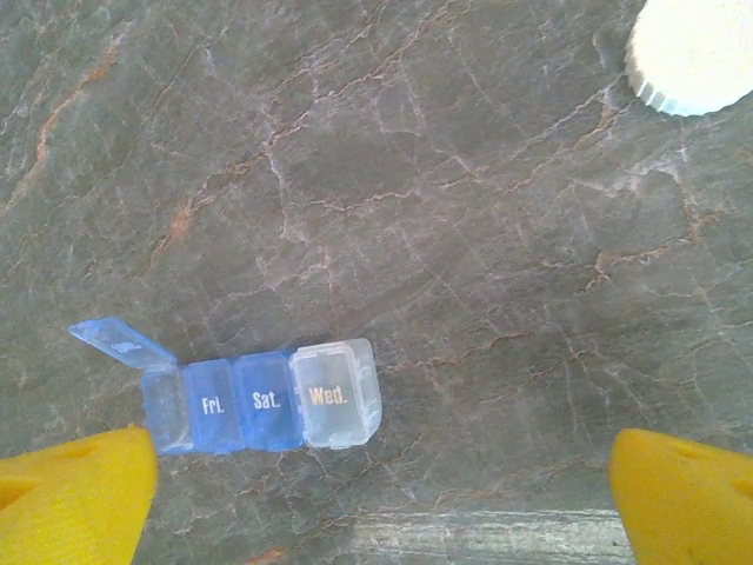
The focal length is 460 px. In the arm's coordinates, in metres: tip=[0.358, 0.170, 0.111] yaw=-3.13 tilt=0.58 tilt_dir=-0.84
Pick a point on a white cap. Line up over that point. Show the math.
White cap: at (691, 53)
Where the gripper would land: (477, 362)
Error right in the image ≈ 0.067 m
Error up in the image ≈ 0.101 m
Image right, in the arm's axes = (cos(yaw), sin(yaw)) = (cos(-3.13), sin(-3.13)) = (-1.000, -0.012)
Image up, in the arm's axes = (-sin(yaw), cos(yaw)) = (0.012, -1.000)
Move = error right * image right + error up * image up = 0.067 * (-1.000, -0.012) + 0.101 * (0.012, -1.000) = (-0.066, -0.102) m
Target = tip + move = (0.358, 0.170) + (-0.066, -0.102) = (0.292, 0.068) m
Distance to move = sqrt((-0.066)^2 + (-0.102)^2) = 0.121 m
Lined up before moving (within 0.02 m)? 0.121 >= 0.02, so no
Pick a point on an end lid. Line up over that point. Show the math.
End lid: at (118, 344)
Where the gripper would land: (477, 362)
Error right in the image ≈ -0.144 m
Error up in the image ≈ 0.004 m
Image right, in the arm's axes = (cos(yaw), sin(yaw)) = (cos(-3.13), sin(-3.13)) = (-1.000, -0.012)
Image up, in the arm's axes = (-sin(yaw), cos(yaw)) = (0.012, -1.000)
Move = error right * image right + error up * image up = -0.144 * (-1.000, -0.012) + 0.004 * (0.012, -1.000) = (0.144, -0.002) m
Target = tip + move = (0.358, 0.170) + (0.144, -0.002) = (0.502, 0.168) m
Distance to move = sqrt(0.144^2 + (-0.002)^2) = 0.144 m
Lined up before moving (within 0.02 m)? 0.144 >= 0.02, so no
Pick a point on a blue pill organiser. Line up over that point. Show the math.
Blue pill organiser: at (265, 400)
Where the gripper would land: (477, 362)
Error right in the image ≈ -0.081 m
Error up in the image ≈ -0.018 m
Image right, in the arm's axes = (cos(yaw), sin(yaw)) = (cos(-3.13), sin(-3.13)) = (-1.000, -0.012)
Image up, in the arm's axes = (-sin(yaw), cos(yaw)) = (0.012, -1.000)
Move = error right * image right + error up * image up = -0.081 * (-1.000, -0.012) + (-0.018) * (0.012, -1.000) = (0.081, 0.019) m
Target = tip + move = (0.358, 0.170) + (0.081, 0.019) = (0.439, 0.189) m
Distance to move = sqrt(0.081^2 + 0.019^2) = 0.083 m
Lined up before moving (within 0.02 m)? 0.083 >= 0.02, so no
